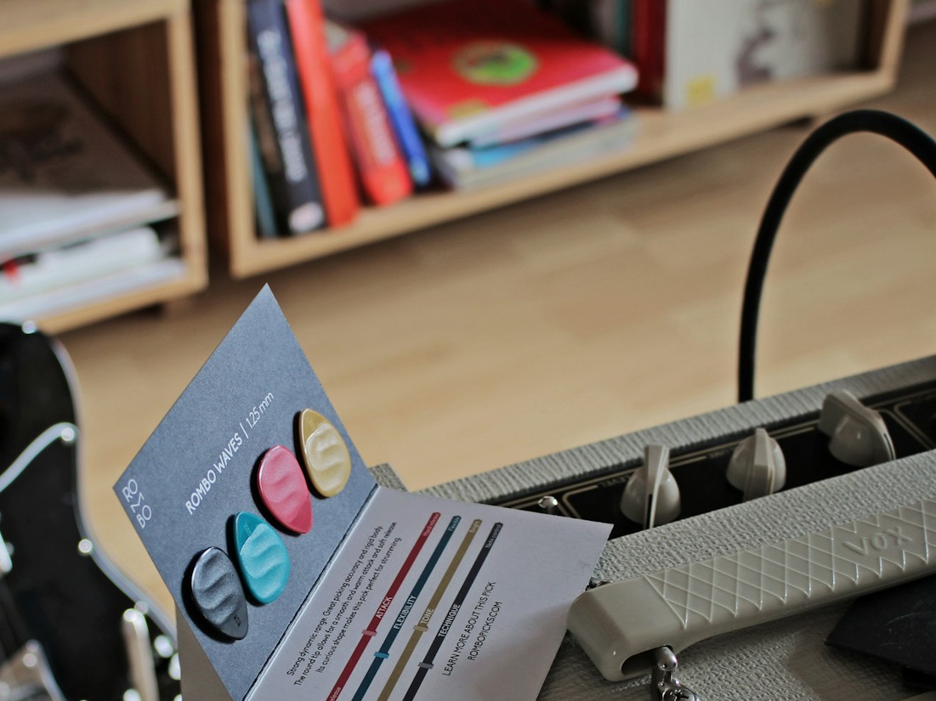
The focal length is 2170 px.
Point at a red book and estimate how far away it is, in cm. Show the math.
Location: (367, 120)
Edges: (333, 23), (392, 202)
Apparent size = √((392 − 333)² + (202 − 23)²) = 188 px
Real size ≈ 16.7 cm
Depth = focal length × real size ÷ apparent size = 2170 × 16.7 ÷ 188 = 192.8 cm
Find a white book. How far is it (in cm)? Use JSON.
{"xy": [12, 172], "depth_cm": 185.3}
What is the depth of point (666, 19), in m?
2.011
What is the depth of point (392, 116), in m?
1.939
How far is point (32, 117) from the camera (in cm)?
193.6
